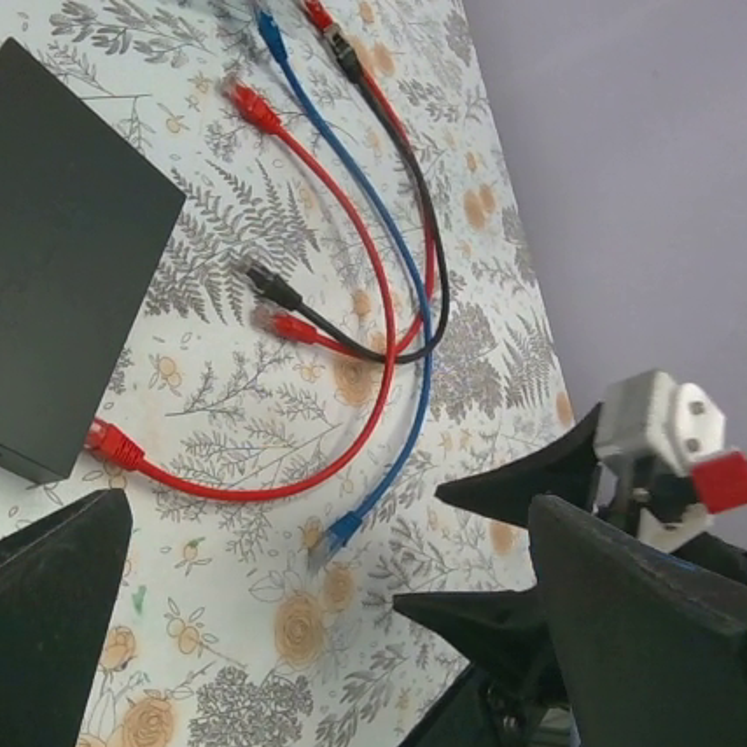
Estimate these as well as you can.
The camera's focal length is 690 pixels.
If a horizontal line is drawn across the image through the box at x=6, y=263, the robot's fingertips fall below it.
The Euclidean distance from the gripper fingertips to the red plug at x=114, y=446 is 0.178 m.
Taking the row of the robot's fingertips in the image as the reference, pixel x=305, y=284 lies above it.
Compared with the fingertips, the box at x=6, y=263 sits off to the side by 0.127 m left.
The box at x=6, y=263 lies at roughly 0.265 m from the camera.
